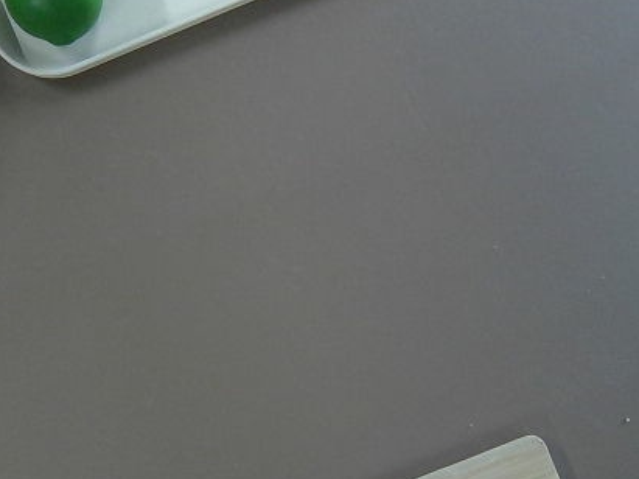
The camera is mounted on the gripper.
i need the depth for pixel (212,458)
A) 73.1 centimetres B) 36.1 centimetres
B
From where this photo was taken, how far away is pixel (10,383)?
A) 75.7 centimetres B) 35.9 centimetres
B
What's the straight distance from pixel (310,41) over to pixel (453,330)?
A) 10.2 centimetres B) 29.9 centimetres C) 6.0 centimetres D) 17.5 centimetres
D
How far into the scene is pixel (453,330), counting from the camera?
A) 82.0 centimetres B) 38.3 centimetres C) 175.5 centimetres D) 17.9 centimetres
B
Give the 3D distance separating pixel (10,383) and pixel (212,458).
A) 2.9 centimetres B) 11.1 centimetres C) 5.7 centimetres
B
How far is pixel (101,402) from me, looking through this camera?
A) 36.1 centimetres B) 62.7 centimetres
A
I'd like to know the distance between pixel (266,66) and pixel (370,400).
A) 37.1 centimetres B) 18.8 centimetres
B
